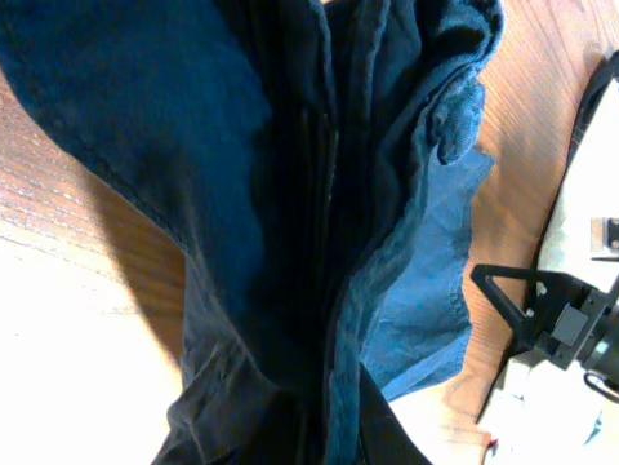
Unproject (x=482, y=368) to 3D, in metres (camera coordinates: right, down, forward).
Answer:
(0.224, 0.176, 0.529)

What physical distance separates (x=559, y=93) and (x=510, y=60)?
0.402 feet

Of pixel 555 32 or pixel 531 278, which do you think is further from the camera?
pixel 555 32

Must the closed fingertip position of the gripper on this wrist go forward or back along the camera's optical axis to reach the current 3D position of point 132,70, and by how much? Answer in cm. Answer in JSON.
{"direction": "forward", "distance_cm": 9.6}

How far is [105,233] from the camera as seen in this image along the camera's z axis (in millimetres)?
234

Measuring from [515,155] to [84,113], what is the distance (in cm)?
43.3

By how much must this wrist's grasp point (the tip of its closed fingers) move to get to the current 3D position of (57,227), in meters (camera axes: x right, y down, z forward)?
(-0.133, -0.036, 0.126)

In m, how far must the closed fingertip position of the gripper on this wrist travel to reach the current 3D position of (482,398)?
0.54

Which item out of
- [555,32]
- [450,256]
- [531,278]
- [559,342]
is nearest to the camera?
[559,342]

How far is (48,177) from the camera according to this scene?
0.21m

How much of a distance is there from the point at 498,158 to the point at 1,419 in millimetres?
464

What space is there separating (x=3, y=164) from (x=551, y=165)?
1.826ft

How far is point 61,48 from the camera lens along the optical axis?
19.2 centimetres

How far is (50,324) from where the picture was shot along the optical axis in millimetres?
229

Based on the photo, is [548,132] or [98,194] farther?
[548,132]

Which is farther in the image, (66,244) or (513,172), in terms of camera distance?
(513,172)

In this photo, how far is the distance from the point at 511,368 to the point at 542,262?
0.478ft

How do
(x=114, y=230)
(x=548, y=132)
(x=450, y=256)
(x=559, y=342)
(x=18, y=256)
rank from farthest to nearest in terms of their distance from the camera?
1. (x=548, y=132)
2. (x=450, y=256)
3. (x=559, y=342)
4. (x=114, y=230)
5. (x=18, y=256)

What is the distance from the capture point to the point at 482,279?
0.37 metres

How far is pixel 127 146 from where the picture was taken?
7.95 inches

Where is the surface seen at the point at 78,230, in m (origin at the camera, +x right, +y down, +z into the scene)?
(-0.123, -0.001, 0.227)

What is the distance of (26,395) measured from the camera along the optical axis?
22.9 centimetres

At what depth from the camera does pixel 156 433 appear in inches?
11.01

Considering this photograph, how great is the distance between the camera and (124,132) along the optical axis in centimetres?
20.0

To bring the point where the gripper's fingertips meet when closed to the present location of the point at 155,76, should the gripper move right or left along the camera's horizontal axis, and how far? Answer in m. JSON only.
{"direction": "left", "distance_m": 0.073}

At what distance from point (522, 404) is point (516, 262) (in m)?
0.20

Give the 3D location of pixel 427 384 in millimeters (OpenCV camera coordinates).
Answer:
(129, 165, 450)
